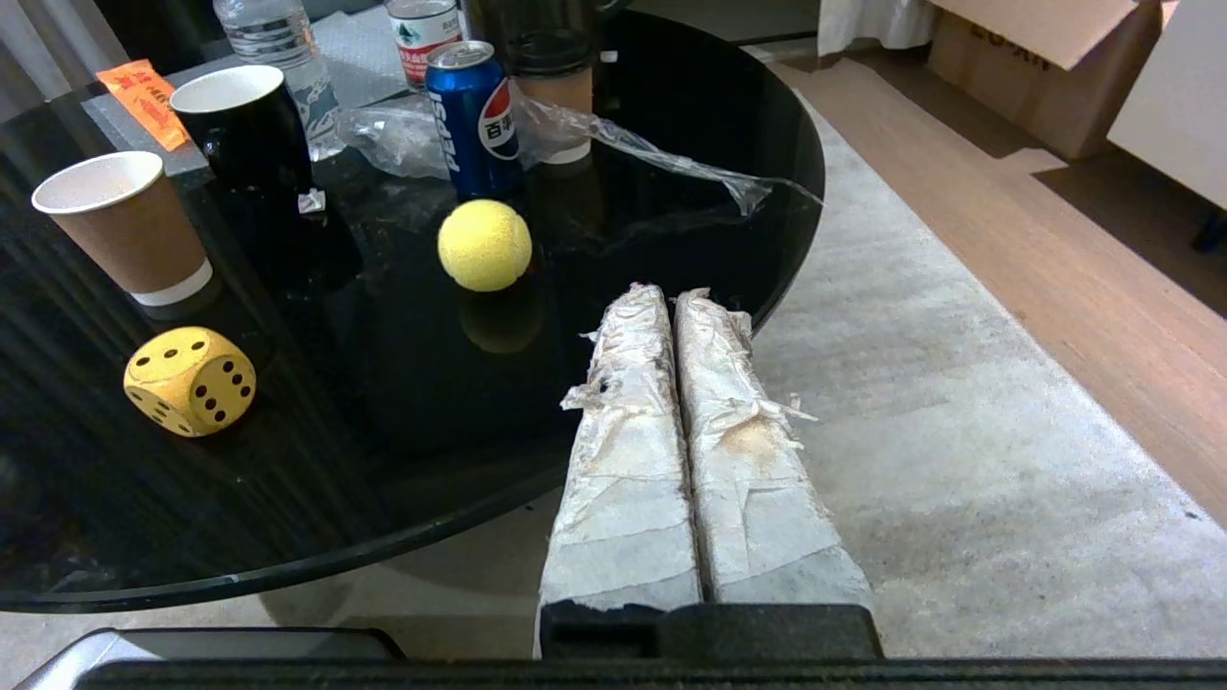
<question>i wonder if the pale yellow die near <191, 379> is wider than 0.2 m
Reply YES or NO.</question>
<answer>NO.</answer>
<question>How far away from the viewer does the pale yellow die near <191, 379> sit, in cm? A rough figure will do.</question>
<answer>Roughly 35 cm.</answer>
